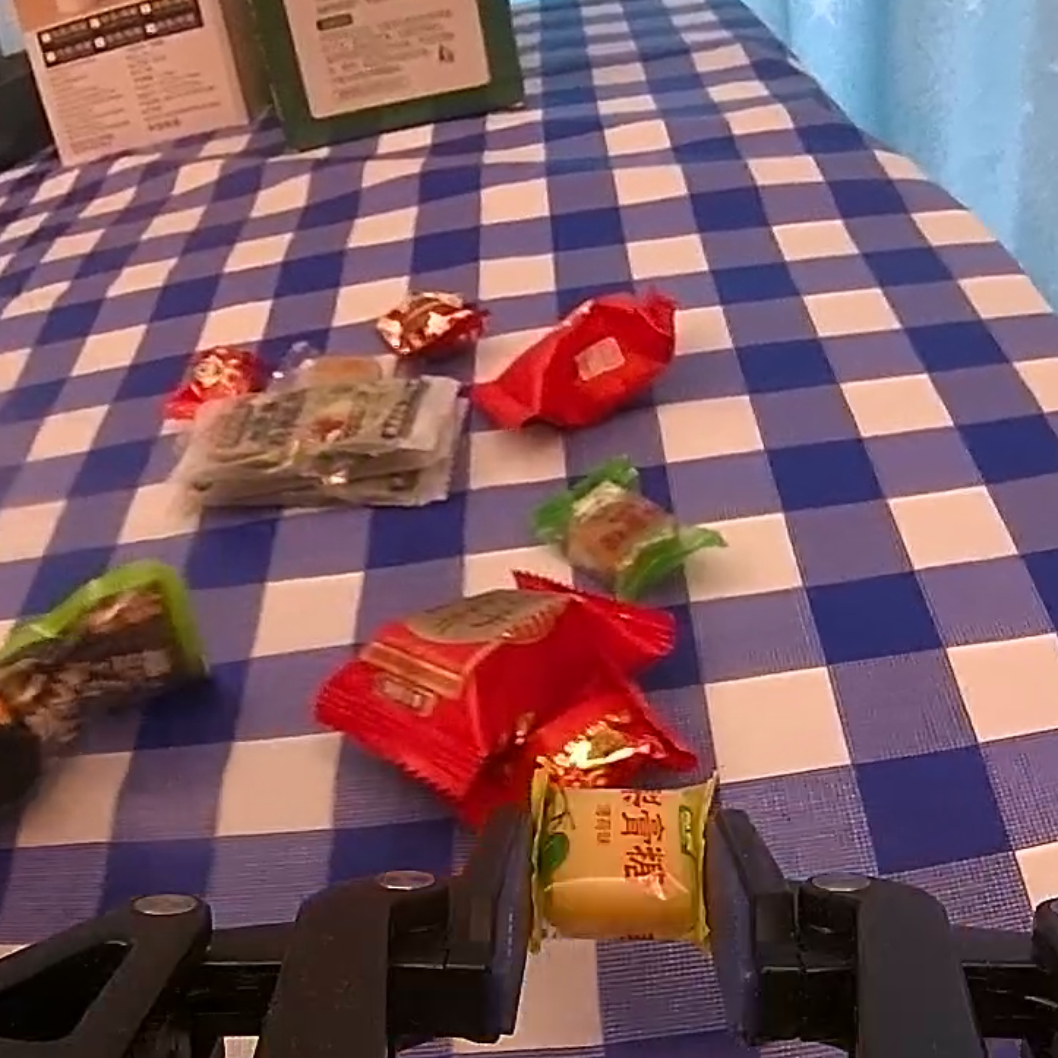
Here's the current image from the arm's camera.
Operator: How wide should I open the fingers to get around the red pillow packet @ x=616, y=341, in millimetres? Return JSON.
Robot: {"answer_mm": 29}
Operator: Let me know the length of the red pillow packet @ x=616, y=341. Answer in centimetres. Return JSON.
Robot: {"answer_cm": 6.0}
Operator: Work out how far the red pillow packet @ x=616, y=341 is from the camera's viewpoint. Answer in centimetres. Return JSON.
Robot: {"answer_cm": 31.5}
